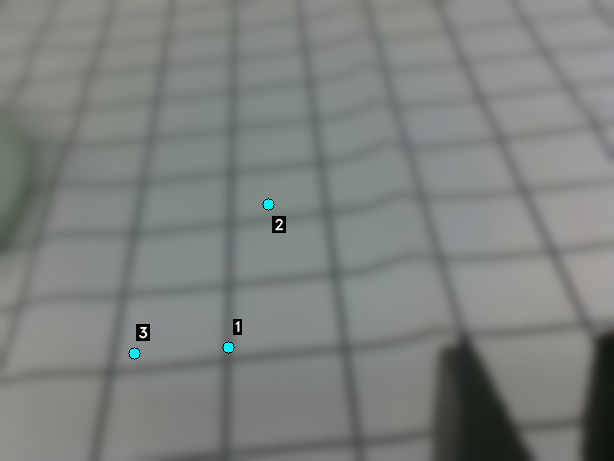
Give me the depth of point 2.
That's 32.9 cm.

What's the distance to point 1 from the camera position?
Its depth is about 26.9 cm.

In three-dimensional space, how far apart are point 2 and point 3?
The distance is about 10.2 cm.

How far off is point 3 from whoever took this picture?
27.1 cm.

